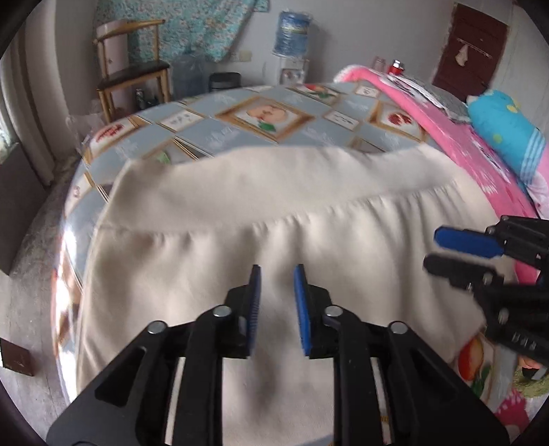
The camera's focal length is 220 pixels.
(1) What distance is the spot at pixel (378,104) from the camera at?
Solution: 41.5 cm.
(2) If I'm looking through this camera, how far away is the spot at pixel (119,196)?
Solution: 15.4 cm.
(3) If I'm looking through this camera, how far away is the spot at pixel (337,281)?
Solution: 14.3 cm.
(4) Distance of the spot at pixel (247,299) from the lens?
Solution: 9.2 cm.
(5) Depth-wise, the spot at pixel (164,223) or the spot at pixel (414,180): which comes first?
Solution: The spot at pixel (164,223).
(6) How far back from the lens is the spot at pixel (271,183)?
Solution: 18.8 cm.
